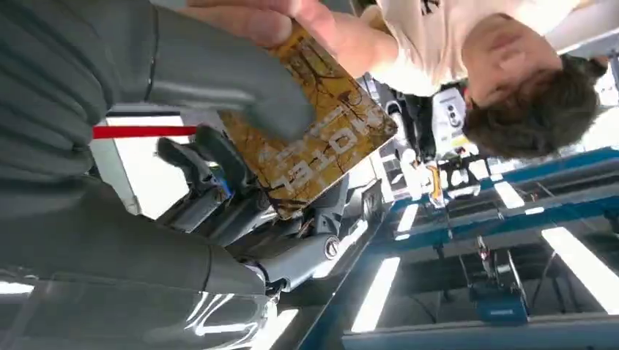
From where the picture was taken, pixel (547, 259) is about 281 cm away.
From where the picture was taken, pixel (447, 163) is about 198 cm away.
From where the picture was taken, pixel (508, 310) is about 185 cm away.
